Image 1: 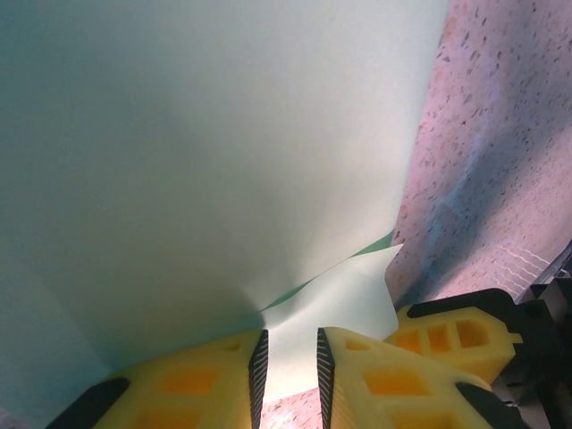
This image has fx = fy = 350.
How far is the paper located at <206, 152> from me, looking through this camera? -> 5.6 centimetres
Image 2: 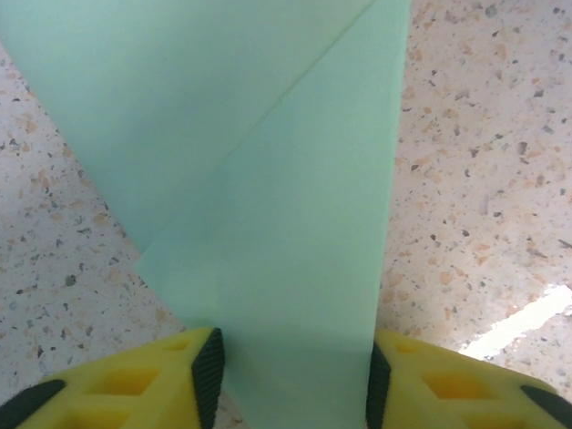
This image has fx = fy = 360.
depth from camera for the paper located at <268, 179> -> 10.2 centimetres
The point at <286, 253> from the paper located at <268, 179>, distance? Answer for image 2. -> 2.2 centimetres
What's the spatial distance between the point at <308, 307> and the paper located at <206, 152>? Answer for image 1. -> 6.2 centimetres
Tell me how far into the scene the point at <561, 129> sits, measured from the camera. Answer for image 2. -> 9.5 centimetres
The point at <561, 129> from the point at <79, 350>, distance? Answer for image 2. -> 15.0 centimetres
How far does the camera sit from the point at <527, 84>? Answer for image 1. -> 12.4 centimetres
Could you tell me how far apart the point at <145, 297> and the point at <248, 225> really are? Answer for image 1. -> 2.3 centimetres
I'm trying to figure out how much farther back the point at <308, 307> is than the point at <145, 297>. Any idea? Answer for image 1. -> 3.9 centimetres
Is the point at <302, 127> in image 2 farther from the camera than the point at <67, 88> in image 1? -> yes
